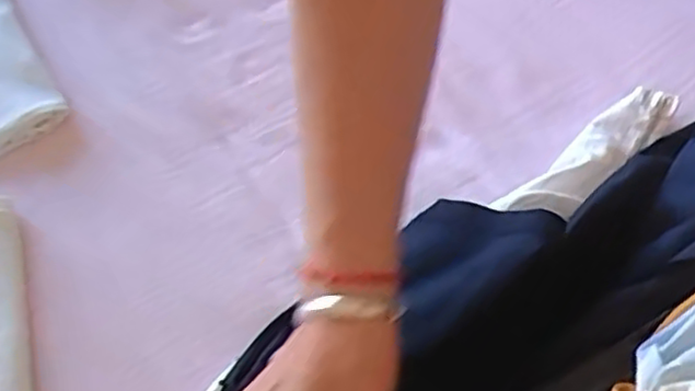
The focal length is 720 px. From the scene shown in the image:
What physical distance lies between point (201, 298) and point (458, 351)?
178mm

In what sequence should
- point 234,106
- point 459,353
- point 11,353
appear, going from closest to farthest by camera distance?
point 459,353
point 11,353
point 234,106

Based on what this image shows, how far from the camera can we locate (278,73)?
59.1 centimetres

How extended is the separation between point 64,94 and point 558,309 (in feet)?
1.346

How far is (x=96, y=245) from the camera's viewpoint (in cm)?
49.4

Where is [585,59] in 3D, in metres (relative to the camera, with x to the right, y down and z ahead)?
(0.182, -0.104, 0.553)

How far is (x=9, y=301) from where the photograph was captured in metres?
0.469

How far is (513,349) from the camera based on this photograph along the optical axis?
39.5 cm

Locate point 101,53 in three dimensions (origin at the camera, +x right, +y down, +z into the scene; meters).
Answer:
(-0.209, -0.120, 0.617)

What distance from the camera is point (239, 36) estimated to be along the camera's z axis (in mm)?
628

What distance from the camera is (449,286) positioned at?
1.301ft

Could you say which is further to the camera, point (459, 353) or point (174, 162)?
point (174, 162)

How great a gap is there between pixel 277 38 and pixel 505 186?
0.244 m

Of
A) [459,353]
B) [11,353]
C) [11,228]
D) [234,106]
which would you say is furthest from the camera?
[234,106]

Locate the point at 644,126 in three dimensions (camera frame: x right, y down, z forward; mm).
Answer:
(206, -48, 497)

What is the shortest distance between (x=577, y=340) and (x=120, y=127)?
1.212ft

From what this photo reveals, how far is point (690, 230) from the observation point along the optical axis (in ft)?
1.379

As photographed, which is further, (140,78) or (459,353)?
(140,78)

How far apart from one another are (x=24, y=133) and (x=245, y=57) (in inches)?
7.23

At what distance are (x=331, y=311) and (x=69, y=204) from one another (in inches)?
11.40

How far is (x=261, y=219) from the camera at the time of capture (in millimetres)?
505

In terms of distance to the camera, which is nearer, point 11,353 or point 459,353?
point 459,353

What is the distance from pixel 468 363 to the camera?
38.6 centimetres
